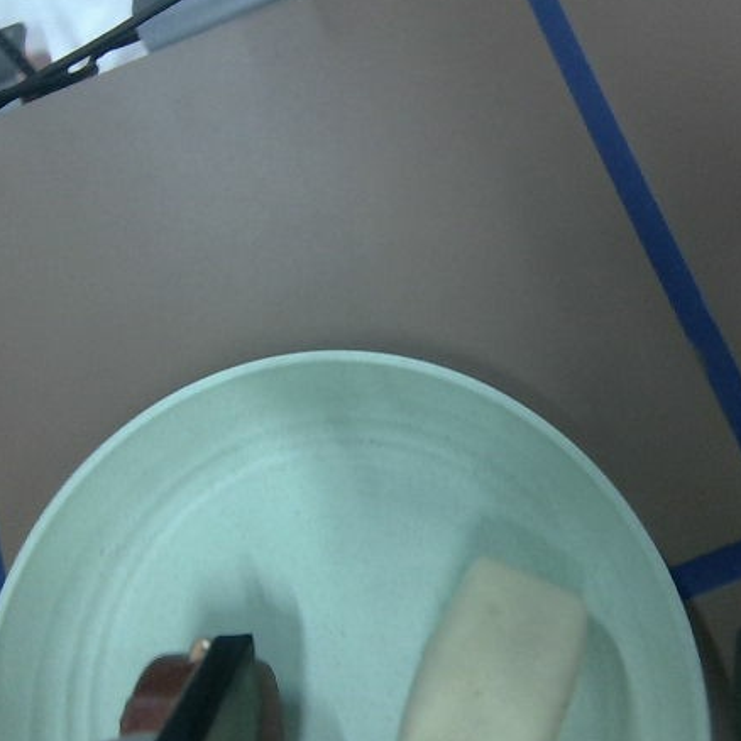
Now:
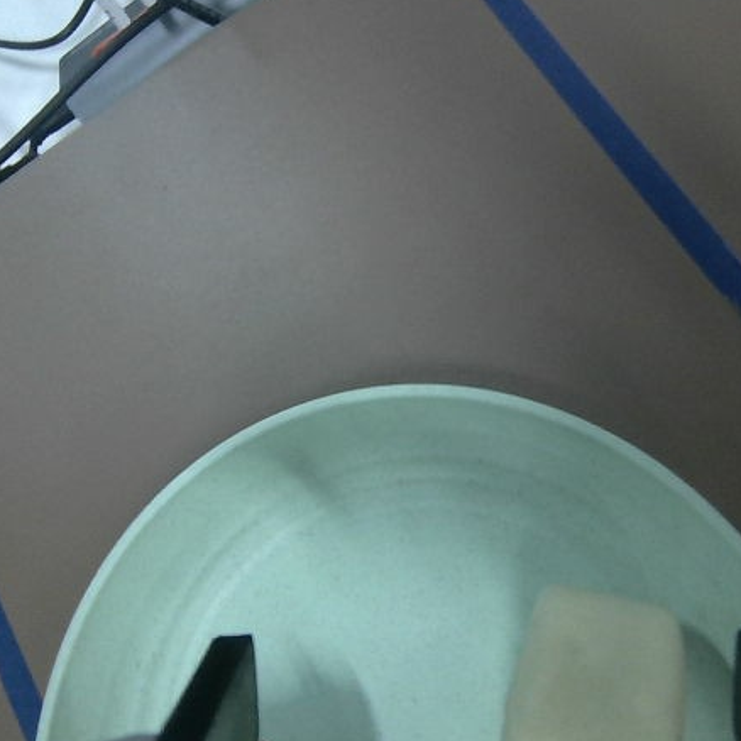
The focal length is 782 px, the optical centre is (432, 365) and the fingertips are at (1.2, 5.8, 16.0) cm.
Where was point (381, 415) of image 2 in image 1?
[369, 378]
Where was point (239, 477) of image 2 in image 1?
[230, 405]
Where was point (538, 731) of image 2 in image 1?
[448, 672]
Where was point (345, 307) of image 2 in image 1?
[357, 274]
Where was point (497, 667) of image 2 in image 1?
[421, 620]
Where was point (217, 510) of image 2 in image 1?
[204, 429]
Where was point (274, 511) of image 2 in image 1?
[255, 442]
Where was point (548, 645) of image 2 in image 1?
[472, 604]
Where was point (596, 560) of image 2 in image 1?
[528, 545]
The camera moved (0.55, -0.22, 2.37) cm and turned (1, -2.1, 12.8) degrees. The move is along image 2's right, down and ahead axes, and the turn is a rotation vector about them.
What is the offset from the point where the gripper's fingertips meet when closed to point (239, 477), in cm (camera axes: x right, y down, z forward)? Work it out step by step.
In image 1: (230, 405)
Lens distortion: small
With the camera's turn undone = (230, 405) rotated by (-1, 2.1, -12.8) degrees = (275, 458)
Shift in x = 275 - 239 = 36 px
Pixels from centre = 275 - 432 = -157 px
Depth = (focal length · move right - pixels from centre · move ahead) / shift = (782 · 0.55 - (-157) · 2.37) / 36 = (430.1 - (-372.09)) / 36 = 802.19 / 36 = 22.3 cm
Right of the camera = (x - centre x) · depth / focal length = (239 - 432) · 22.3 / 782 = -5.5 cm
Down from the camera = (y - centre y) · depth / focal length = (477 - 365) · 22.3 / 782 = 3.2 cm
Offset = (right, down, depth) - fingertips = (-5.5, 3.2, 22.3) - (1.2, 5.8, 16.0) = (-6.7, -2.6, 6.3) cm
Between the fingers? no
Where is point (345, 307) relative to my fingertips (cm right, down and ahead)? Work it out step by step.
In image 1: (357, 274)
Lens distortion: small
With the camera's turn undone = (357, 274) rotated by (-1, 2.1, -12.8) degrees = (369, 304)
Shift in x = 369 - 345 = 24 px
Pixels from centre = 369 - 432 = -63 px
Depth = (focal length · move right - pixels from centre · move ahead) / shift = (782 · 0.55 - (-63) · 2.37) / 24 = (430.1 - (-149.31)) / 24 = 579.41 / 24 = 24.1 cm
Right of the camera = (x - centre x) · depth / focal length = (345 - 432) · 24.1 / 782 = -2.7 cm
Down from the camera = (y - centre y) · depth / focal length = (307 - 365) · 24.1 / 782 = -1.8 cm
Offset = (right, down, depth) - fingertips = (-2.7, -1.8, 24.1) - (1.2, 5.8, 16.0) = (-3.9, -7.6, 8.1) cm
Between the fingers? no
